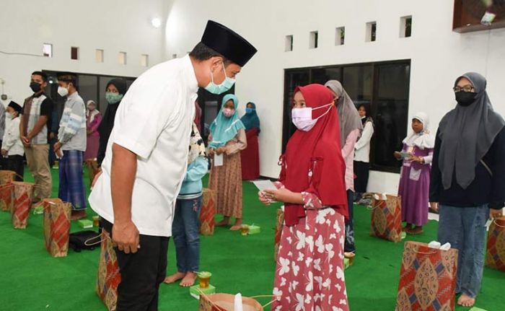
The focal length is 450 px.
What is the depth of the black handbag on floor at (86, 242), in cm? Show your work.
Opposite edges: (68, 243), (101, 238)
Physical span ~ 28.5 cm
Apparent span = sqrt((101 - 68)**2 + (243 - 238)**2) = 33 px
Depth = focal length * physical span / apparent span = 450 * 28.5 / 33 = 388.6 cm
